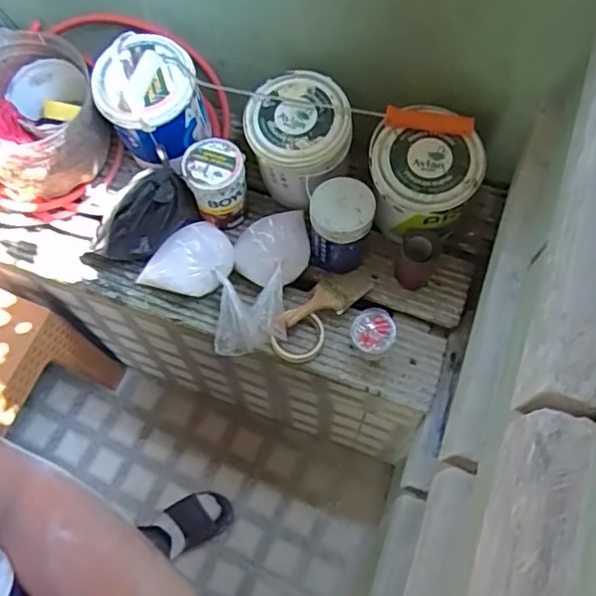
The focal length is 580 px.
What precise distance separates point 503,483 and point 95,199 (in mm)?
972

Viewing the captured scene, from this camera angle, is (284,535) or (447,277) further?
(284,535)

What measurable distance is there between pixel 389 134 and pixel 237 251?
33.2 cm

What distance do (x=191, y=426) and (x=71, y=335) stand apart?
41.8cm

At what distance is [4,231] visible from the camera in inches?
43.63

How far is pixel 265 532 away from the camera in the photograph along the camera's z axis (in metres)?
1.43

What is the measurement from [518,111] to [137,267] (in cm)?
72.6

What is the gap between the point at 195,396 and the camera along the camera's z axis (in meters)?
1.55

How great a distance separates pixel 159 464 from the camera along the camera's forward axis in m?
1.49

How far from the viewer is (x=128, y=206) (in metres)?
1.03

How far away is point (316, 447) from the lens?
4.942 ft

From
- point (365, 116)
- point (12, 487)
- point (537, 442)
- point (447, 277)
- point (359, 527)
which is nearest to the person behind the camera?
point (12, 487)

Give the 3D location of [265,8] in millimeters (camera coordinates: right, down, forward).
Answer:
(-61, -547, 1098)

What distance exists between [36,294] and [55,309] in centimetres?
5.2

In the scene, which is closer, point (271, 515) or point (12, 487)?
point (12, 487)

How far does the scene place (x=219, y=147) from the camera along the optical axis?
1.03 meters

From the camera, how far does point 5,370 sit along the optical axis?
3.625 ft

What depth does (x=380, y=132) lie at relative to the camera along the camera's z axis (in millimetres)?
971

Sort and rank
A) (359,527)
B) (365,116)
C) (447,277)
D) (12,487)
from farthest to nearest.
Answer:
(359,527), (447,277), (365,116), (12,487)

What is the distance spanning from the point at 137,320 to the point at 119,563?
78.5 centimetres

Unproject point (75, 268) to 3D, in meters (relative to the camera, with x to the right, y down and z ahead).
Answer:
(-0.419, -0.055, 1.093)

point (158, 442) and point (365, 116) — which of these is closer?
point (365, 116)

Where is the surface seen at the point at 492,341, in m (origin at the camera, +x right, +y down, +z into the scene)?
(0.258, 0.057, 0.769)
